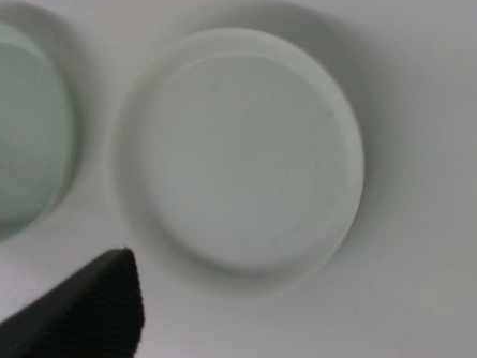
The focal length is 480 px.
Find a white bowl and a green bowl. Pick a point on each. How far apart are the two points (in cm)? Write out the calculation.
White bowl: pixel (242, 155), depth ≈ 33.8 cm
Green bowl: pixel (5, 122), depth ≈ 40.3 cm
Offset across the image ≈ 20.5 cm
Depth offset = 40.3 - 33.8 = 6.5 cm
Straight-line distance = sqrt(offset across the image^2 + depth offset^2) = sqrt(20.5^2 + 6.5^2) = 21.5 cm
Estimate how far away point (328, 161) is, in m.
0.320
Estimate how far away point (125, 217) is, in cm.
35.3
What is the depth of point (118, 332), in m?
0.108
